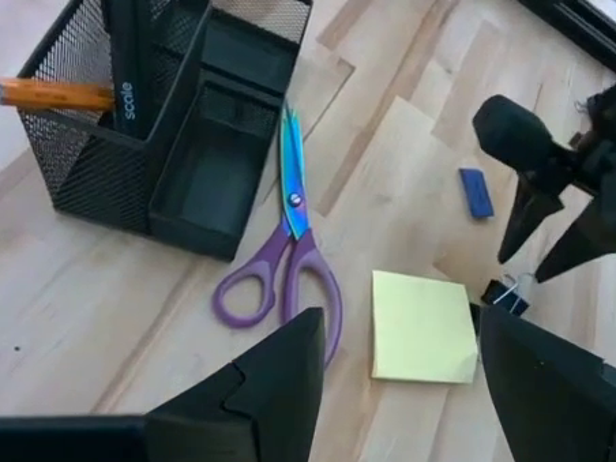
1. To move the view from the blue block at pixel (470,175) over to the scissors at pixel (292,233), should the frame pan right or left?
left
2. Would nudging the blue block at pixel (470,175) rightward in the camera's view give it more room from the scissors?
yes
